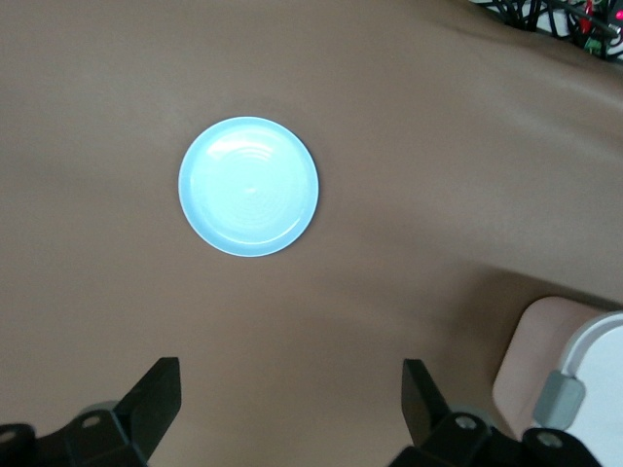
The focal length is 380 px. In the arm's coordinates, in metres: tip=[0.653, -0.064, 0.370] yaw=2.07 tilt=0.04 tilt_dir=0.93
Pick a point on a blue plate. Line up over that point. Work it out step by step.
Blue plate: at (247, 172)
Spot straight below the gripper: (302, 248)
Offset right in the image ≈ -0.071 m
Offset up in the image ≈ 0.106 m
Image right, in the arm's axes = (cos(yaw), sin(yaw)) = (cos(2.07), sin(2.07)) = (-0.479, 0.878)
Image up, in the arm's axes = (-sin(yaw), cos(yaw)) = (-0.878, -0.479)
Move = offset right * image right + offset up * image up = -0.071 * (-0.479, 0.878) + 0.106 * (-0.878, -0.479) = (-0.059, -0.113) m
New position = tip + move = (0.653, -0.064) + (-0.059, -0.113) = (0.594, -0.177) m
Length of the move = sqrt((-0.059)^2 + (-0.113)^2) = 0.127 m
Lined up before moving (within 0.02 m)? 0.127 >= 0.02, so no
